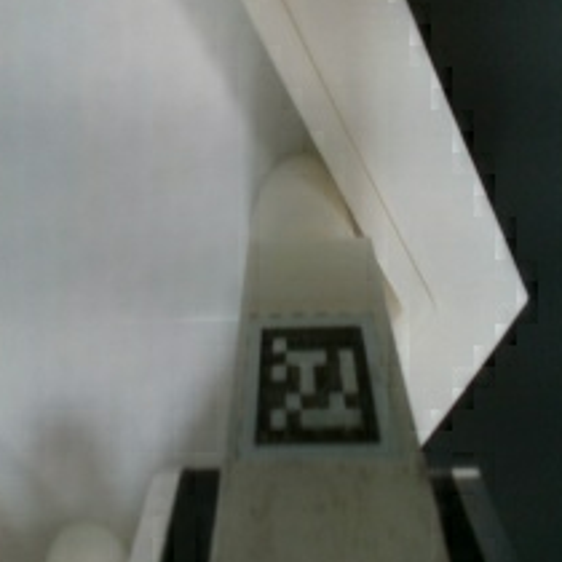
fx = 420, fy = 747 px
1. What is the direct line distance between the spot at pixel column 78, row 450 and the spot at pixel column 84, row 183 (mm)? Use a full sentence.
The real-world distance between the spot at pixel column 78, row 450 and the spot at pixel column 84, row 183 is approximately 59 mm.
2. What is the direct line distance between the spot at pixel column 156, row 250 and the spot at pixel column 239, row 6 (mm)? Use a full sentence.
The real-world distance between the spot at pixel column 156, row 250 and the spot at pixel column 239, row 6 is approximately 51 mm.
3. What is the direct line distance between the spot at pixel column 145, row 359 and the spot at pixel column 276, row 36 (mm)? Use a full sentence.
The real-world distance between the spot at pixel column 145, row 359 and the spot at pixel column 276, row 36 is approximately 84 mm.
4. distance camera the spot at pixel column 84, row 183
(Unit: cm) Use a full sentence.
The range from the camera to the spot at pixel column 84, row 183 is 13.0 cm.
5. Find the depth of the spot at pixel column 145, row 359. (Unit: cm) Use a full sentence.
The spot at pixel column 145, row 359 has a depth from the camera of 14.8 cm.
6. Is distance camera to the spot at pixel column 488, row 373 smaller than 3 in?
No
